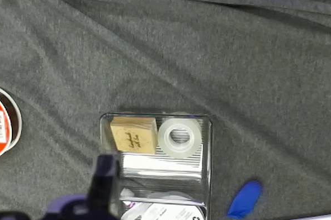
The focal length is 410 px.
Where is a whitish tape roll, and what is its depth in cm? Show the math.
Pixel: (190, 148)
Endpoints: (157, 137), (201, 137)
Apparent size = 201 - 157 = 44 px
Real size ~ 5.3 cm
Depth = focal length * real size / apparent size = 410 * 5.3 / 44 = 49.4 cm
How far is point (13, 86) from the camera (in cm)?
53.8
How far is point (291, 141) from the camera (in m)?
0.501
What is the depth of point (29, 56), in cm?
52.3
